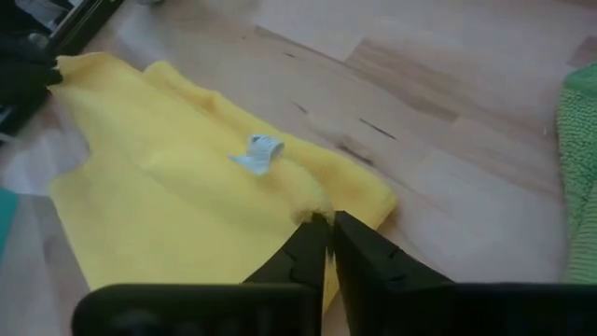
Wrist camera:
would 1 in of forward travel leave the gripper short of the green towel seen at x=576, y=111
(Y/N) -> Y
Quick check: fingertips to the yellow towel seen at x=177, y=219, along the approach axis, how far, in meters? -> About 0.101 m
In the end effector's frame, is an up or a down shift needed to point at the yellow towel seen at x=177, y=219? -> Down
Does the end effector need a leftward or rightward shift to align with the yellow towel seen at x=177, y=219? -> Left
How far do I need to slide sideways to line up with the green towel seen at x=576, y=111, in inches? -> Right 4.5 in
